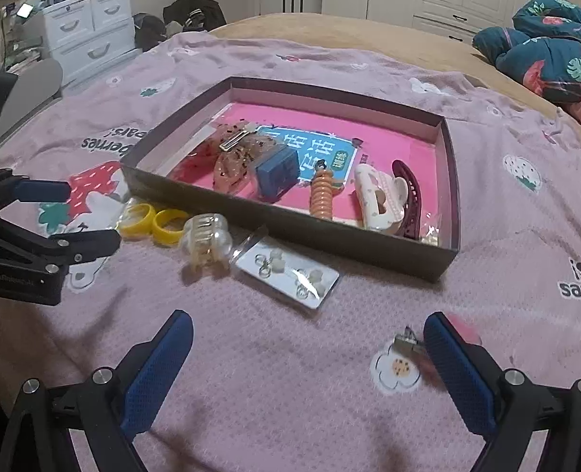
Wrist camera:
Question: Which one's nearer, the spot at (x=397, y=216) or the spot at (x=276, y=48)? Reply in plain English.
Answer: The spot at (x=397, y=216).

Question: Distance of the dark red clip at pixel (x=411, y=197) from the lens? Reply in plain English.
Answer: The camera is 21.7 centimeters from the dark red clip at pixel (x=411, y=197).

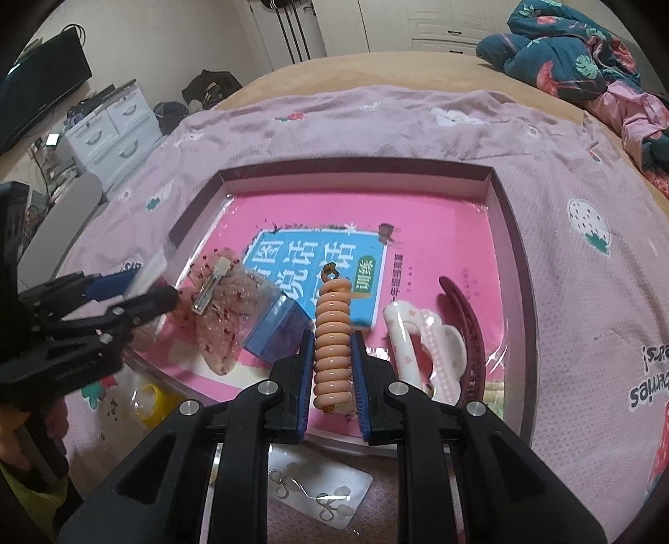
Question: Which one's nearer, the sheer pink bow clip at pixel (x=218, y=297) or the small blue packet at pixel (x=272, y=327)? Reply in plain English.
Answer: The small blue packet.

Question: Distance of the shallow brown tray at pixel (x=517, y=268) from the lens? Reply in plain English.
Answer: The camera is 14.2 centimeters from the shallow brown tray at pixel (x=517, y=268).

